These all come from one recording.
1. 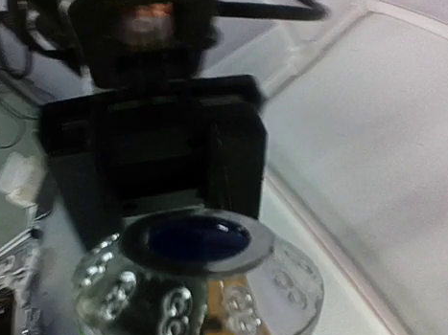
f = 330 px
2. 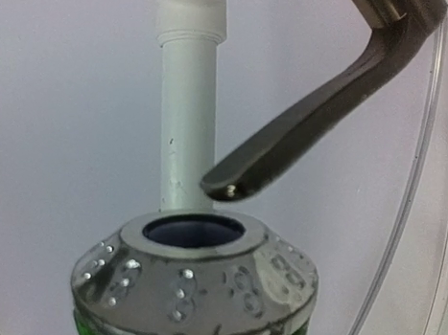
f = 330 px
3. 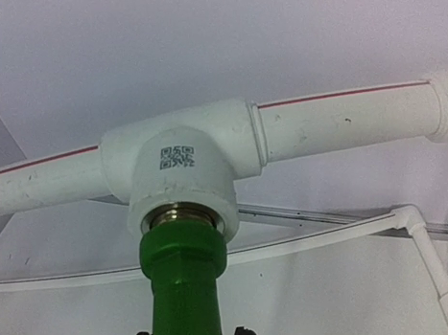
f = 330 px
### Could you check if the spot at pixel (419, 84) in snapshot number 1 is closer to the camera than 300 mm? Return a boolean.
False

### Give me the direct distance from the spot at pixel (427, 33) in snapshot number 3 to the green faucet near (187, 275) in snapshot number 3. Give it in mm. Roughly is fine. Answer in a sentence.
The Euclidean distance from the spot at pixel (427, 33) in snapshot number 3 to the green faucet near (187, 275) in snapshot number 3 measures 389 mm.

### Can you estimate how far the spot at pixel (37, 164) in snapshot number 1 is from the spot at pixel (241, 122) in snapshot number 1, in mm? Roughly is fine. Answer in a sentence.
The spot at pixel (241, 122) in snapshot number 1 and the spot at pixel (37, 164) in snapshot number 1 are 925 mm apart.

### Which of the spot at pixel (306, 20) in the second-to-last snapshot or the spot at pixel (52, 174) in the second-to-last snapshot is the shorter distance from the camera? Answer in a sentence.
Out of the spot at pixel (306, 20) in the second-to-last snapshot and the spot at pixel (52, 174) in the second-to-last snapshot, closest to the camera is the spot at pixel (306, 20) in the second-to-last snapshot.

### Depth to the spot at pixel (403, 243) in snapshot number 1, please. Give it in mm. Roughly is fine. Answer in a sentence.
In camera coordinates, the spot at pixel (403, 243) in snapshot number 1 has a depth of 333 mm.

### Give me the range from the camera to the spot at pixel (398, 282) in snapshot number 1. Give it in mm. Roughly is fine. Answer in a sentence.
The spot at pixel (398, 282) in snapshot number 1 has a depth from the camera of 314 mm.

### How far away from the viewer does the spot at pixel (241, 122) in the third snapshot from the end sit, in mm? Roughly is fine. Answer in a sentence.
Along the camera's viewing axis, the spot at pixel (241, 122) in the third snapshot from the end is 137 mm out.

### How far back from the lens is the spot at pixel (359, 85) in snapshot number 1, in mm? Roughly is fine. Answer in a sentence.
The scene depth at the spot at pixel (359, 85) in snapshot number 1 is 483 mm.

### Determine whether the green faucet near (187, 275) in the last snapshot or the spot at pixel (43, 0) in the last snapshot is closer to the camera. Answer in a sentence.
Out of the green faucet near (187, 275) in the last snapshot and the spot at pixel (43, 0) in the last snapshot, closest to the camera is the green faucet near (187, 275) in the last snapshot.

